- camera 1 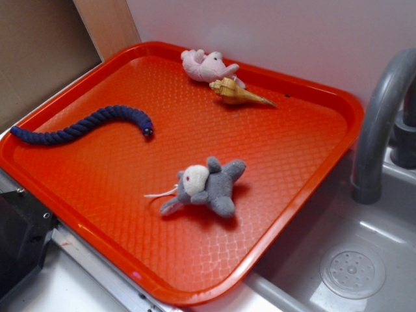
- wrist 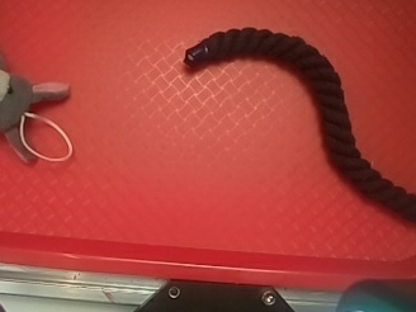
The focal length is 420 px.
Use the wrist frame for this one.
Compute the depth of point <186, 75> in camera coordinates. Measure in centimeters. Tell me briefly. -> 28.4 cm.
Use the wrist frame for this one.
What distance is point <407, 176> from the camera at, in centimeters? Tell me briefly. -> It's 29.0 cm away.
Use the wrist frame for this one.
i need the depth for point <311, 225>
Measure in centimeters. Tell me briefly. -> It's roughly 28.1 cm from the lens.
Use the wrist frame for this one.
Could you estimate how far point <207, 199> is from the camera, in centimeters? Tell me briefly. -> Somewhere near 27.7 cm.
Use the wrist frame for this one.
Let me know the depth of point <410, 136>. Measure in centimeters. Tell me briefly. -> It's 29.2 cm away.
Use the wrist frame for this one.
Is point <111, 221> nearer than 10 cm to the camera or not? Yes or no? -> no
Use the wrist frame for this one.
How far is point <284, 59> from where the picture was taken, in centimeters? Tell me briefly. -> Estimated at 28.0 cm.
